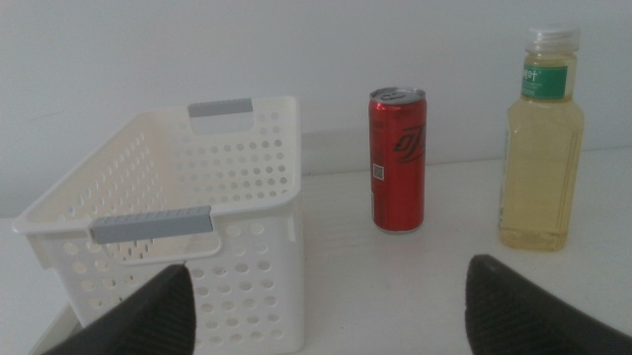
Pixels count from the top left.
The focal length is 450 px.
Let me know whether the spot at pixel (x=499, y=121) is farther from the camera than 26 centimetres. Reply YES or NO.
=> YES
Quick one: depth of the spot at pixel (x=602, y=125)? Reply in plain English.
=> Somewhere near 62.5 centimetres.
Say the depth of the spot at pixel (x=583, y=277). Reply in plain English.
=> It's roughly 40.1 centimetres from the lens.
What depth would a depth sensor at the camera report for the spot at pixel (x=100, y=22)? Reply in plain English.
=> It's about 54.6 centimetres away.
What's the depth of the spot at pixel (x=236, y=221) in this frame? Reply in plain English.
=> I'd estimate 26.4 centimetres.
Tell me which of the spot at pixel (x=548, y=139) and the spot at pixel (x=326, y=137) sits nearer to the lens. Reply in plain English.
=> The spot at pixel (x=548, y=139), it seems.
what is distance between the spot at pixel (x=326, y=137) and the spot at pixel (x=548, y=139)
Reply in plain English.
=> 31.1 centimetres
